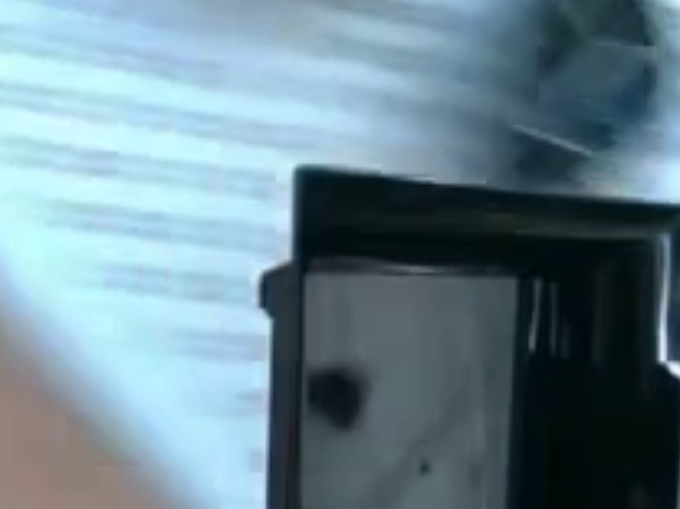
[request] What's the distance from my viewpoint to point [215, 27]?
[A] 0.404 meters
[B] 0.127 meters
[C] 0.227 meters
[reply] [C] 0.227 meters
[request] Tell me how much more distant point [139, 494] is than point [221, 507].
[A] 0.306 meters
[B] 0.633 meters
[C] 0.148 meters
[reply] [C] 0.148 meters
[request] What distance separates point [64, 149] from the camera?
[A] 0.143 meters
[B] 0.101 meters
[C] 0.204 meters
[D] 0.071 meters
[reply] [C] 0.204 meters
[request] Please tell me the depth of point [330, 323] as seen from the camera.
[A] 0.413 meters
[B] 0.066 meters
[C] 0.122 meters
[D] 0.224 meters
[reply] [C] 0.122 meters
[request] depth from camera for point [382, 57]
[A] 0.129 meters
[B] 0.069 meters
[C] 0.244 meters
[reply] [C] 0.244 meters
